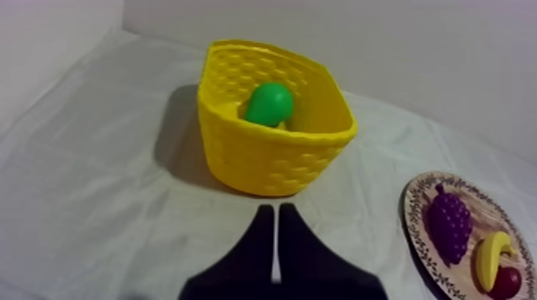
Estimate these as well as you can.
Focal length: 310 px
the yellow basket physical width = 6.6 in.
